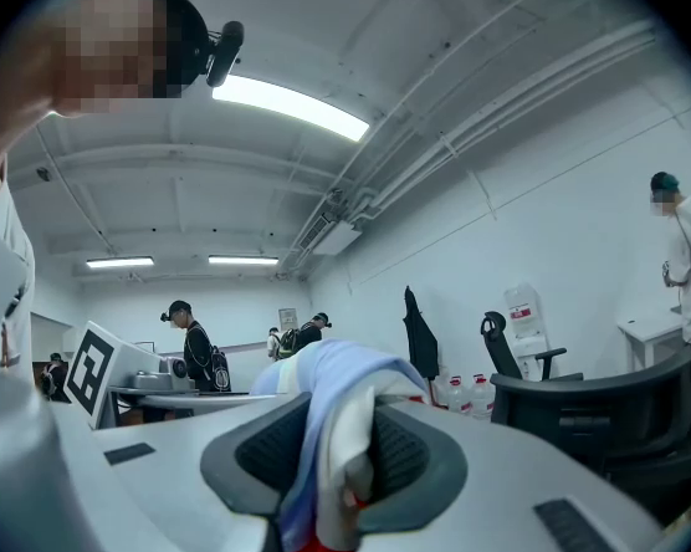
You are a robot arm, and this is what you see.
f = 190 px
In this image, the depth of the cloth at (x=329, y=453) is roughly 0.07 meters.
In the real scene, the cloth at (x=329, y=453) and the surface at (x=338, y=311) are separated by 3.69 meters, point to point.
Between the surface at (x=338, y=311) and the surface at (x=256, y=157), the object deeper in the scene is the surface at (x=338, y=311).
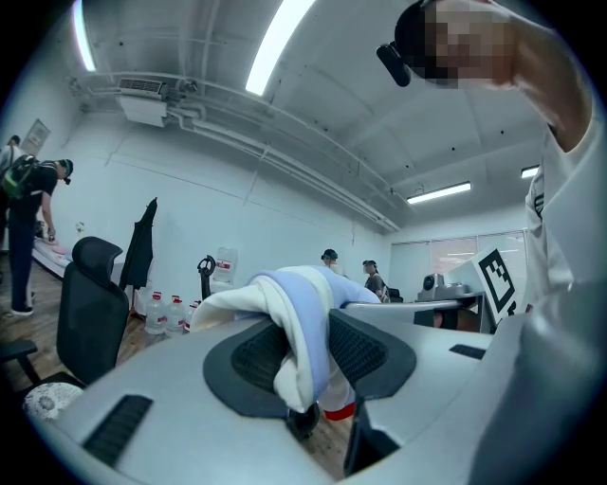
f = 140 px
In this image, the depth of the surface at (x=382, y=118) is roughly 1.61 meters.
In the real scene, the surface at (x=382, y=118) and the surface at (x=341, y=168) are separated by 1.44 meters, point to point.
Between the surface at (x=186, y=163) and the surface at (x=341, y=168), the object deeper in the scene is the surface at (x=341, y=168).
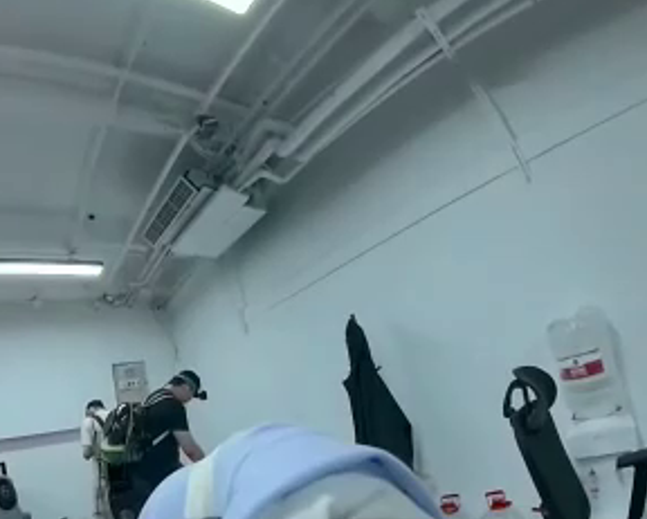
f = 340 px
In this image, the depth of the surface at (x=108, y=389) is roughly 3.15 meters.
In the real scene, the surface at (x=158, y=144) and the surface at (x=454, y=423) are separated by 2.84 meters, point to point.
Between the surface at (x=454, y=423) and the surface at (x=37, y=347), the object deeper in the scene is the surface at (x=37, y=347).
